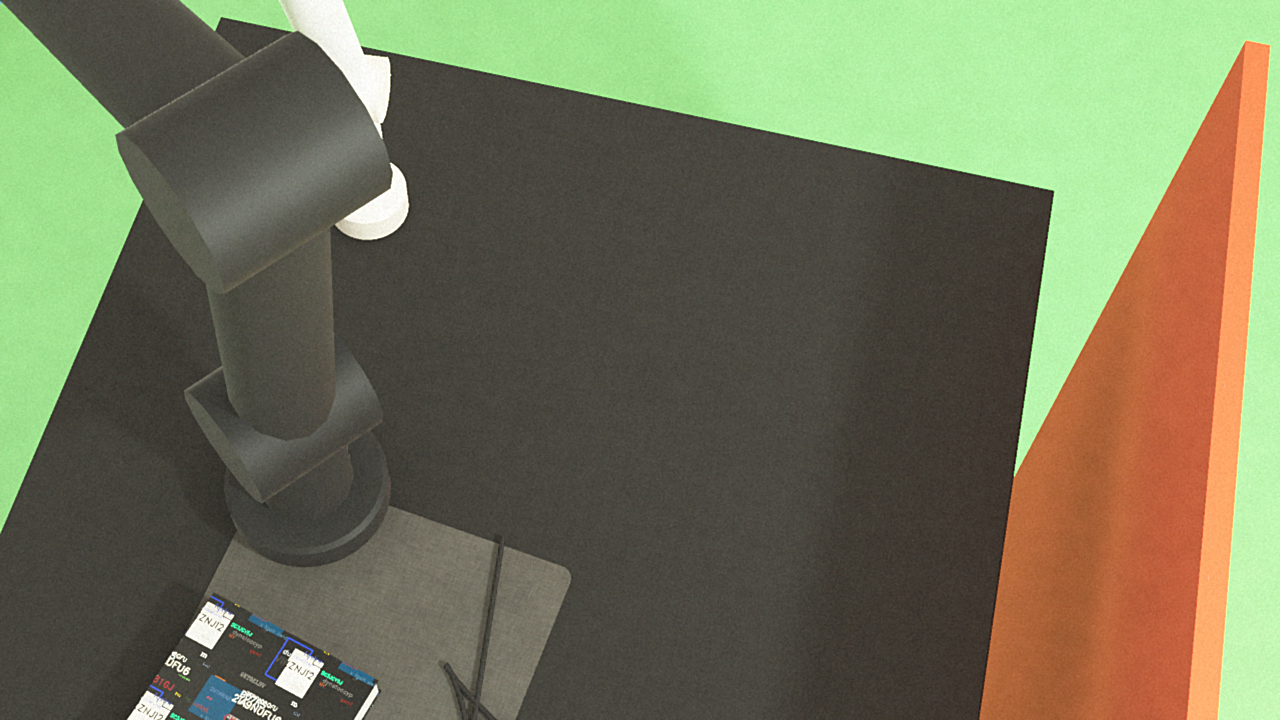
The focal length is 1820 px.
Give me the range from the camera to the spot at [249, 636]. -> 1.43 m
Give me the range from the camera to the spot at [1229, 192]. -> 1.41 m
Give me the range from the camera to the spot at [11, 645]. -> 1.44 m
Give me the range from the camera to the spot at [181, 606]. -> 1.46 m
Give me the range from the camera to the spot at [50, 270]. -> 2.63 m
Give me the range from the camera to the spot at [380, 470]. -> 1.49 m
